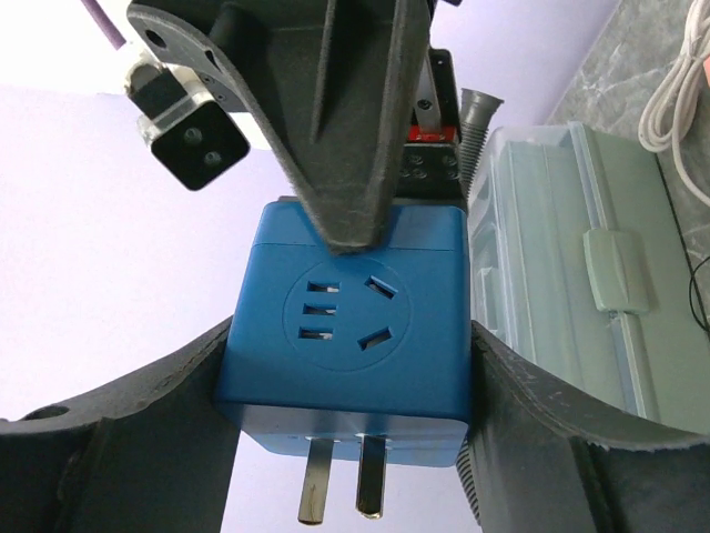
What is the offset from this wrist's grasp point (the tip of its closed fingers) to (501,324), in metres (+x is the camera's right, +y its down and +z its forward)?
(0.162, 0.046, 0.372)

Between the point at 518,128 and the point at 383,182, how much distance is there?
1.716 ft

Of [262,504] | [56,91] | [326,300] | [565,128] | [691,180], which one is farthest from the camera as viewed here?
[56,91]

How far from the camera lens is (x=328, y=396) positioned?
4.10 inches

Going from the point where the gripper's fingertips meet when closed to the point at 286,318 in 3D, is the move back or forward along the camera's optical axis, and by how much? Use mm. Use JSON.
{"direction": "back", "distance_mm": 35}

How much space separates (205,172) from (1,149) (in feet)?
2.864

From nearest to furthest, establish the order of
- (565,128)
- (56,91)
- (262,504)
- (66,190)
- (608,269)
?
(608,269) < (565,128) < (262,504) < (66,190) < (56,91)

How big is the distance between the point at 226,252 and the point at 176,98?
0.645 m

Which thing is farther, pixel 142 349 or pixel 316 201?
pixel 142 349

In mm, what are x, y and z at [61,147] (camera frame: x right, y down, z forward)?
(-547, -223, 913)

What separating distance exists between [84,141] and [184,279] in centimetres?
34.4

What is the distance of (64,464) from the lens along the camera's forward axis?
59 millimetres

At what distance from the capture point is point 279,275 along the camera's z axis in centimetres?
12.1

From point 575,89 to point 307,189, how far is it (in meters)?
0.838

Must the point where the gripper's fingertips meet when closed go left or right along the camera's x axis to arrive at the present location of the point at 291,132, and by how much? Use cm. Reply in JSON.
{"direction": "left", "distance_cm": 1.8}

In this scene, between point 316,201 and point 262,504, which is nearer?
point 316,201

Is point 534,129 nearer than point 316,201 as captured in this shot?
No

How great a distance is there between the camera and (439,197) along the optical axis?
0.748 ft

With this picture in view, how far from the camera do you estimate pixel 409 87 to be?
131 millimetres

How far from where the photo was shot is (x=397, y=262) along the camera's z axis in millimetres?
119

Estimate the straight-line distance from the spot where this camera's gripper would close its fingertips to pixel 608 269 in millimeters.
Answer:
413

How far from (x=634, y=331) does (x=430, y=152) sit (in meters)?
0.365

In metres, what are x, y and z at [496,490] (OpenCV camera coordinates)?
(0.030, 0.047, 0.098)

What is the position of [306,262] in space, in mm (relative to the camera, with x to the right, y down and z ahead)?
(-12, -1, 122)

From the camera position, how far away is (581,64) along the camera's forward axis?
79.0 centimetres

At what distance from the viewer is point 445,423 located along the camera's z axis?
0.336 feet

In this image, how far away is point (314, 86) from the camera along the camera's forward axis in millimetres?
139
